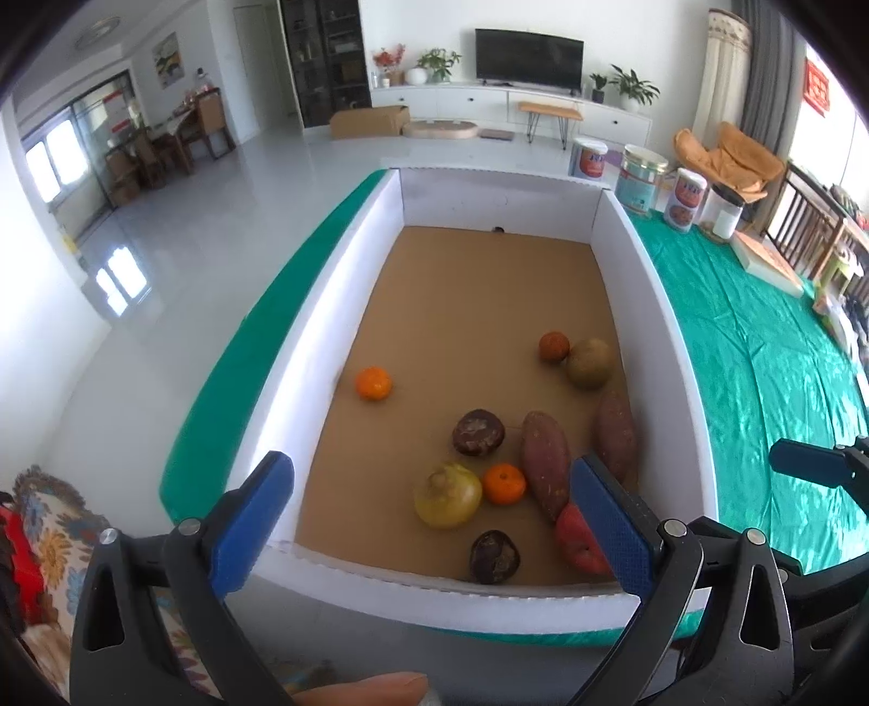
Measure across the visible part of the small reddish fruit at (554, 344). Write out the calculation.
Real span ≈ 3.3 cm
Opposite edges: (554, 331), (554, 364)
Apparent span = 364 - 331 = 33 px
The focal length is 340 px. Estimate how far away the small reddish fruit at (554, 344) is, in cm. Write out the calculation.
Depth = focal length * real span / apparent span = 340 * 3.3 / 33 = 34.0 cm
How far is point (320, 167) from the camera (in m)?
2.111
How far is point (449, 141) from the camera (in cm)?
217.5
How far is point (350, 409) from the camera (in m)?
0.302
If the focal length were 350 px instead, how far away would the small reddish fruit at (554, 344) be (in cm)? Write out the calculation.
Depth = focal length * real span / apparent span = 350 * 3.3 / 33 = 35.0 cm
